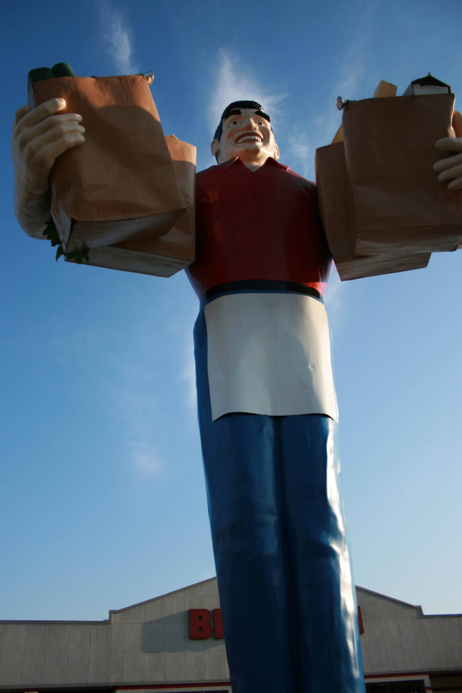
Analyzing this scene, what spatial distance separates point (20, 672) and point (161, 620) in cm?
422

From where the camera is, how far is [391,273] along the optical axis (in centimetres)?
405

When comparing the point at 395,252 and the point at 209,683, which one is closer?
the point at 395,252

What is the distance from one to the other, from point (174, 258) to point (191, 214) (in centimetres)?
32

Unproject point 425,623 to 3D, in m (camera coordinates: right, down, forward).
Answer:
(6.59, 9.33, 20.98)

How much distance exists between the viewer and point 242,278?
150 inches

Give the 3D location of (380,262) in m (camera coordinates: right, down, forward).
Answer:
(0.95, -0.53, 3.91)

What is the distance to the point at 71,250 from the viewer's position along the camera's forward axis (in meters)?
3.45

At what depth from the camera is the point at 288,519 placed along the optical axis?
3.25 metres

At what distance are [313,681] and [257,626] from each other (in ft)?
1.15

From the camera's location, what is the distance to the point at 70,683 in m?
17.8

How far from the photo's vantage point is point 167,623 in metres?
19.3

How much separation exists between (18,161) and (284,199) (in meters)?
1.66

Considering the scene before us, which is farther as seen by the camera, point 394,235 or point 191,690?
point 191,690

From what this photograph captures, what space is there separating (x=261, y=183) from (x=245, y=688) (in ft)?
9.64

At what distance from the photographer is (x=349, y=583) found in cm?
319

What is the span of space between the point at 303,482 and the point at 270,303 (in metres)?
1.08

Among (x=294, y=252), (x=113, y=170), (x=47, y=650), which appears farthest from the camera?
(x=47, y=650)

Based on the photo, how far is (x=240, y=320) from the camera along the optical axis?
12.1ft

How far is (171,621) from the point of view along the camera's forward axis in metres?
19.3

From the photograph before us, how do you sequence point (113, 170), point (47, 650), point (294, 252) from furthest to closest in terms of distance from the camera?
point (47, 650), point (294, 252), point (113, 170)

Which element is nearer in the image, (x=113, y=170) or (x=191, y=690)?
(x=113, y=170)

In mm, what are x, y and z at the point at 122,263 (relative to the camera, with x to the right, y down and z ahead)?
(-673, -513, 3844)
